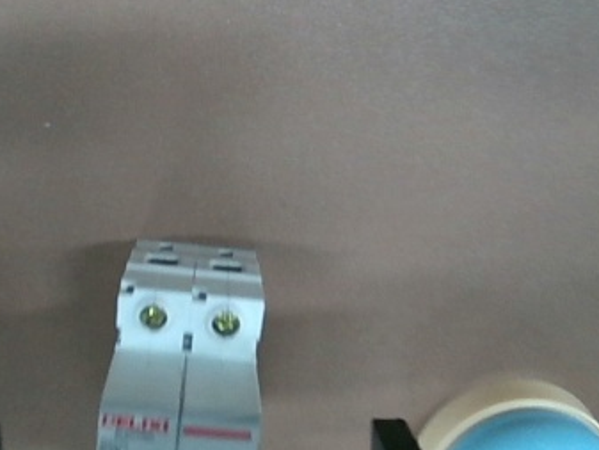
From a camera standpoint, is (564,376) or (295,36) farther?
(564,376)

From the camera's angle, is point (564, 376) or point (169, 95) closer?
point (169, 95)

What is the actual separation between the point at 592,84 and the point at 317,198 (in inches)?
3.30

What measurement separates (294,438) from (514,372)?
0.073m

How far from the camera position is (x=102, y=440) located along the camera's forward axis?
14.7 cm

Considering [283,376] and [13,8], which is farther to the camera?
[283,376]

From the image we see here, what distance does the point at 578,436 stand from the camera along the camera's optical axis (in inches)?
8.34

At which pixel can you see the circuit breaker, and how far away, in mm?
[182, 443], 149 mm

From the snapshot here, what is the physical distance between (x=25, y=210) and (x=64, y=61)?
0.045 metres

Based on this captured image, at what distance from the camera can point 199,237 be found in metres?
0.202

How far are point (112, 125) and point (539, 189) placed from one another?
12.5cm

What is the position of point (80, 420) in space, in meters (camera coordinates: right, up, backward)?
(-0.070, -0.062, -0.216)

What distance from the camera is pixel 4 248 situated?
0.196 meters

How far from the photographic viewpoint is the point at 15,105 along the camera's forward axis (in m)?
0.184

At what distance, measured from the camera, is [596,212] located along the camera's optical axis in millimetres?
212

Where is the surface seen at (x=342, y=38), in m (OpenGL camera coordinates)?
(0.011, 0.051, -0.189)

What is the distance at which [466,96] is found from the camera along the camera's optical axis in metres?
0.197

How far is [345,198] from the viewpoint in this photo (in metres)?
0.203
